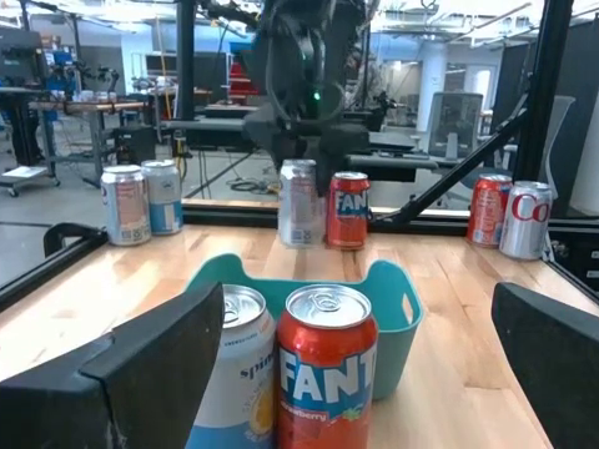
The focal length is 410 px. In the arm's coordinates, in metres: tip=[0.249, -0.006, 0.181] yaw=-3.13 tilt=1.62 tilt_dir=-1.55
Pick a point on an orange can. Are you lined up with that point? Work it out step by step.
Orange can: pixel (327, 331)
Where the gripper would land if it went straight down: below the picture
Gap right in the picture ≈ -0.005 m
Gap up in the picture ≈ 0.101 m
Picture right, in the arm's axes = (cos(yaw), sin(yaw)) = (cos(-3.13), sin(-3.13)) = (-1.000, -0.012)
Picture up, in the arm's axes = (-sin(yaw), cos(yaw)) = (0.012, -1.000)
Move = gap right × picture right + gap up × picture up = -0.005 × (-1.000, -0.012) + 0.101 × (0.012, -1.000) = (0.006, -0.101) m
Goal = tip + move = (0.249, -0.006) + (0.006, -0.101) = (0.255, -0.107) m
Distance to move = √(0.006² + (-0.101)²) = 0.101 m
Lined up (within 0.02 m)? 0.101 ≥ 0.02, so no
